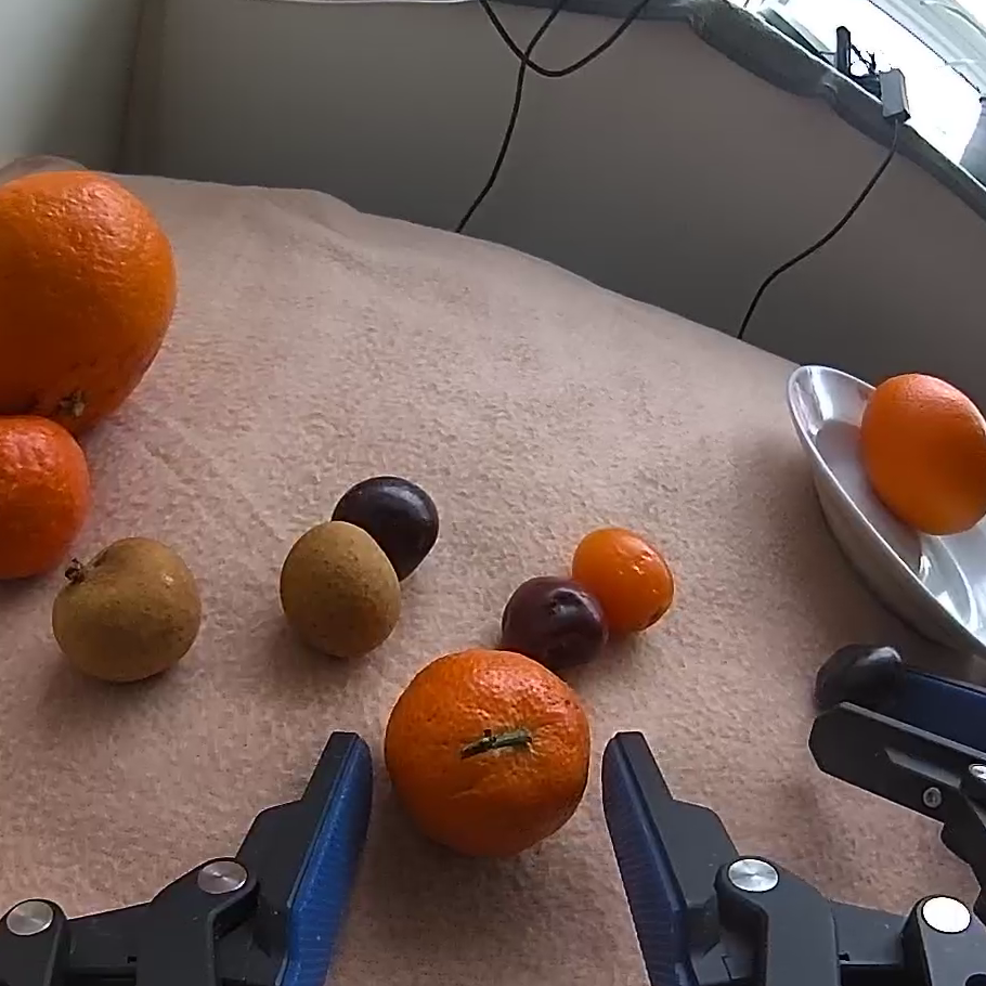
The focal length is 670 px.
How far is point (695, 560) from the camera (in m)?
0.201
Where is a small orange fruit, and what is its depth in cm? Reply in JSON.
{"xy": [485, 736], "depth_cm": 10.4}
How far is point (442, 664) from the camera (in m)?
0.114
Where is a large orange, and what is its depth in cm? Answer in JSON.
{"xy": [931, 462], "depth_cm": 23.3}
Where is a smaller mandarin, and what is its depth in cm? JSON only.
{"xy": [630, 579], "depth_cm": 16.1}
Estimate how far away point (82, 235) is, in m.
0.112
